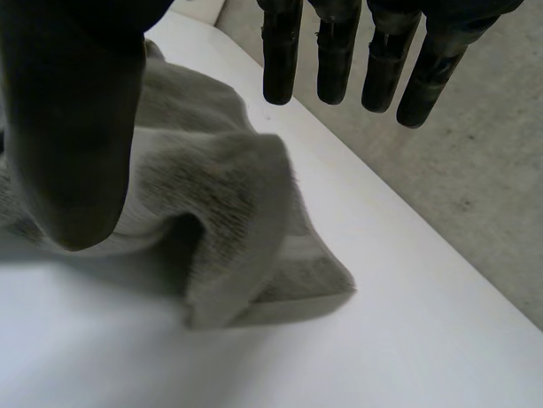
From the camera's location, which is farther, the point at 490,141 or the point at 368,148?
the point at 368,148

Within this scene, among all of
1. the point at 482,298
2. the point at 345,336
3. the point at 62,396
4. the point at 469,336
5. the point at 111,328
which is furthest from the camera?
the point at 482,298

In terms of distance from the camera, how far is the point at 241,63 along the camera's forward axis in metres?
0.83

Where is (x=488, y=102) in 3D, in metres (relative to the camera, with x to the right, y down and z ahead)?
(0.375, -0.176, 0.597)

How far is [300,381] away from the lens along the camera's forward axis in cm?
27.1

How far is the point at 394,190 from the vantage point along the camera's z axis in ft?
2.35

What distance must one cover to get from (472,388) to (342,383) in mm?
185

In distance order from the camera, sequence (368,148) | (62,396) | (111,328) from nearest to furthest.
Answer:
(62,396), (111,328), (368,148)

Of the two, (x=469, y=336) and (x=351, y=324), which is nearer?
(x=351, y=324)

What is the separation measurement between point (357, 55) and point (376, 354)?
23.97 inches

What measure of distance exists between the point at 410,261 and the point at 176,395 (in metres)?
0.41

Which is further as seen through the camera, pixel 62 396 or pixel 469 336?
pixel 469 336

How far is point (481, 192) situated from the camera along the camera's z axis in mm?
620

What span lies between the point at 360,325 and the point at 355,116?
1.689ft

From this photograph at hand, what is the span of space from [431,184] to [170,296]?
57.2 centimetres

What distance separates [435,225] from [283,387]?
52.7cm

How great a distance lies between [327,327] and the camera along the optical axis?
329mm

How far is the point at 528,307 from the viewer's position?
1.955ft

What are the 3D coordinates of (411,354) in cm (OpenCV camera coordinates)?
(14.7, 15.8, 36.3)

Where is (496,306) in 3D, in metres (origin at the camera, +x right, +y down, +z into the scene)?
(0.370, 0.169, 0.567)

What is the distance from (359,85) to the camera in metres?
0.74

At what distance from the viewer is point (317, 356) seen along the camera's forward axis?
299 millimetres

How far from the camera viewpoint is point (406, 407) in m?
0.31
